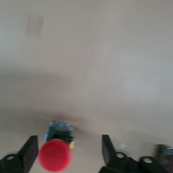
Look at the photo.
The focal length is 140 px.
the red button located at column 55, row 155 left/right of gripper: Left.
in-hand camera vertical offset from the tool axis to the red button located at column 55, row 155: Down by 9 mm.
